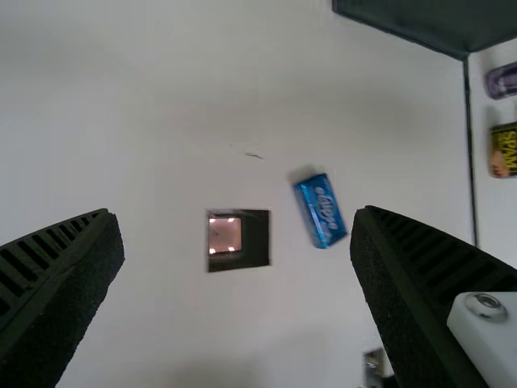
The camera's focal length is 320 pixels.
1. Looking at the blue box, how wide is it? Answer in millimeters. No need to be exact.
38 mm
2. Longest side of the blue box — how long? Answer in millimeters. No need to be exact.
75 mm
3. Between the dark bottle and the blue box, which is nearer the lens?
the blue box
